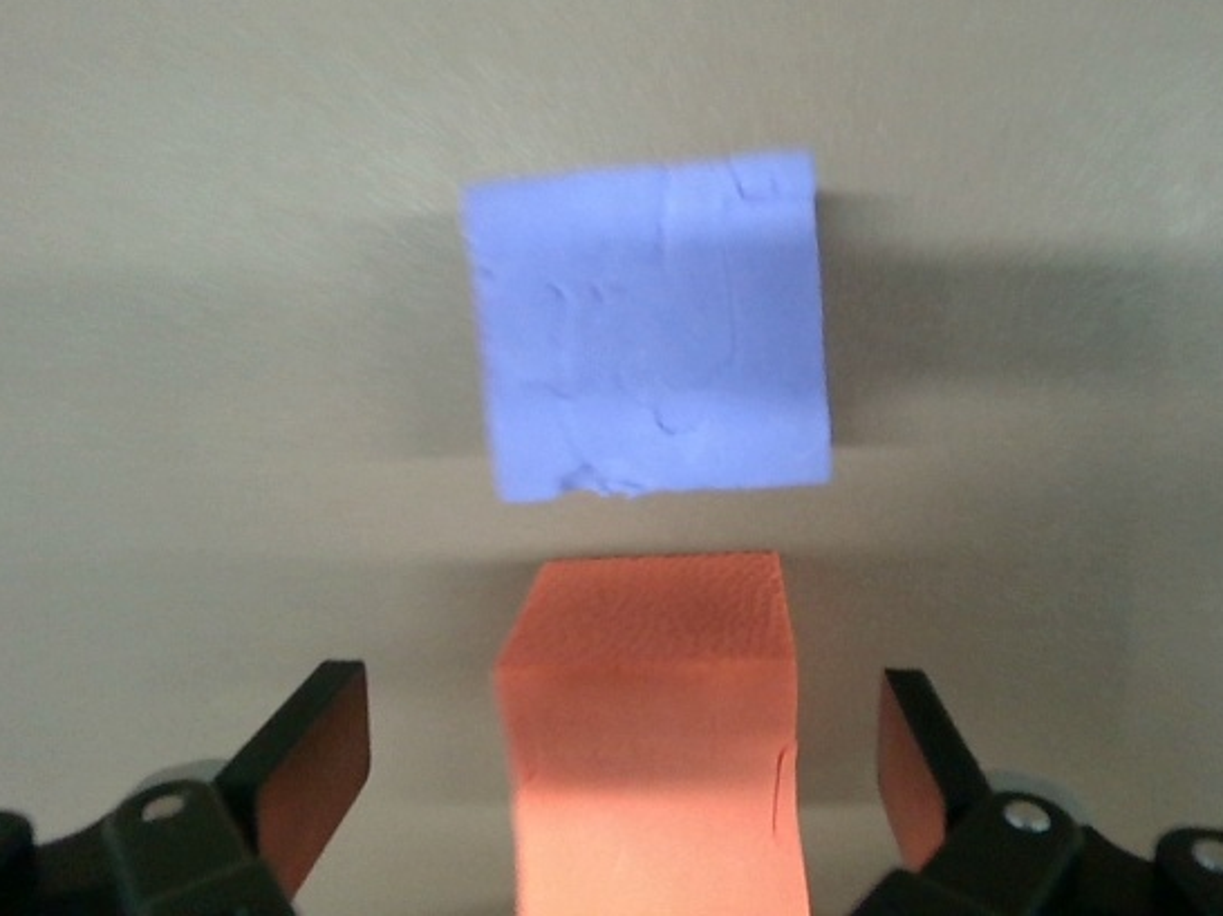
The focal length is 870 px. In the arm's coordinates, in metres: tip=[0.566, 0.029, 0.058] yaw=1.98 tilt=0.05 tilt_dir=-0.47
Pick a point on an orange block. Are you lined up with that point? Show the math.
Orange block: pixel (643, 668)
Spot straight below the gripper: (626, 709)
Offset right in the picture ~ 0.004 m
Offset up in the picture ~ 0.008 m
Picture right, in the arm's axes = (cos(yaw), sin(yaw)) = (cos(1.98), sin(1.98)) = (-0.398, 0.917)
Picture up, in the arm's axes = (-sin(yaw), cos(yaw)) = (-0.917, -0.398)
Move = offset right * picture right + offset up * picture up = 0.004 * (-0.398, 0.917) + 0.008 * (-0.917, -0.398) = (-0.009, 0.000) m
New position = tip + move = (0.566, 0.029) + (-0.009, 0.000) = (0.557, 0.029) m
Length of the move = sqrt((-0.009)**2 + 0.000**2) = 0.009 m
Lined up (within 0.02 m)? 0.009 < 0.02, so yes
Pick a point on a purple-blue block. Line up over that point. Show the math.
Purple-blue block: pixel (650, 294)
Spot straight below the gripper: (626, 709)
Offset right in the picture ~ 0.007 m
Offset up in the picture ~ 0.080 m
Picture right, in the arm's axes = (cos(yaw), sin(yaw)) = (cos(1.98), sin(1.98)) = (-0.398, 0.917)
Picture up, in the arm's axes = (-sin(yaw), cos(yaw)) = (-0.917, -0.398)
Move = offset right * picture right + offset up * picture up = 0.007 * (-0.398, 0.917) + 0.080 * (-0.917, -0.398) = (-0.076, -0.025) m
New position = tip + move = (0.566, 0.029) + (-0.076, -0.025) = (0.490, 0.004) m
Length of the move = sqrt((-0.076)**2 + (-0.025)**2) = 0.080 m
Lined up before moving (within 0.02 m)? 0.080 >= 0.02, so no
